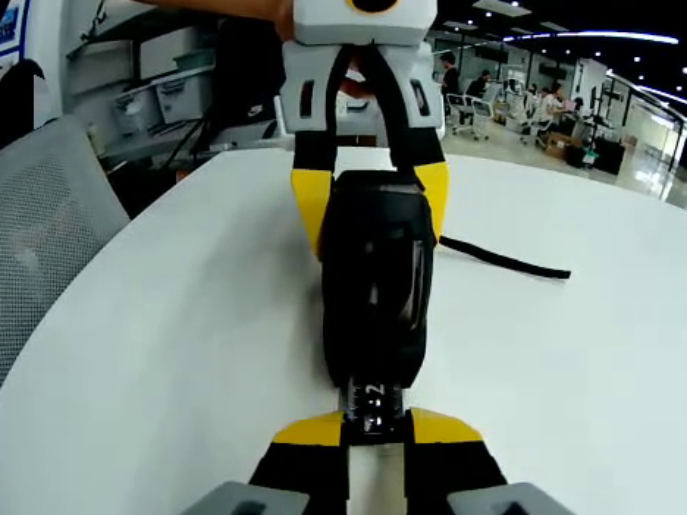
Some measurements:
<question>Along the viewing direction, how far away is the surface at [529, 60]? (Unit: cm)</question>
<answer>416.1</answer>
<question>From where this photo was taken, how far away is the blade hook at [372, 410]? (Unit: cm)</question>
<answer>11.7</answer>
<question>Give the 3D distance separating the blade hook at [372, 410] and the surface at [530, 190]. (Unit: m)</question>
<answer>0.385</answer>
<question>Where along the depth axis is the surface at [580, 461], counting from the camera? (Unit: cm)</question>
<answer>9.1</answer>
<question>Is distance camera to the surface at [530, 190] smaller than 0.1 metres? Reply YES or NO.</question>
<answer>NO</answer>
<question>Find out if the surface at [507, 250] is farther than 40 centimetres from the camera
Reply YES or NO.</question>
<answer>NO</answer>
